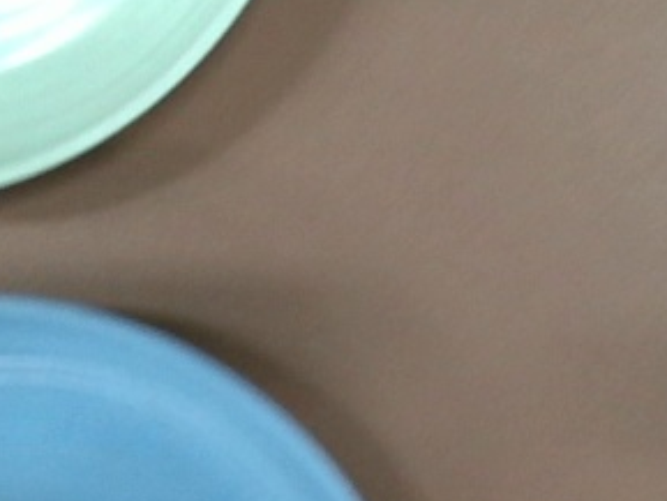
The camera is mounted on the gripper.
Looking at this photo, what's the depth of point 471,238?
21.1 cm
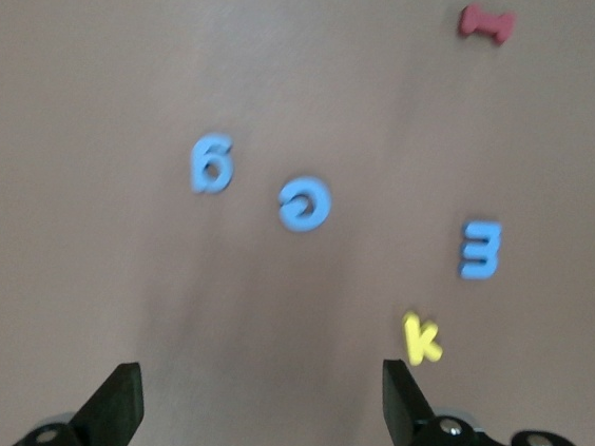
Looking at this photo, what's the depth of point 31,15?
22.8 cm
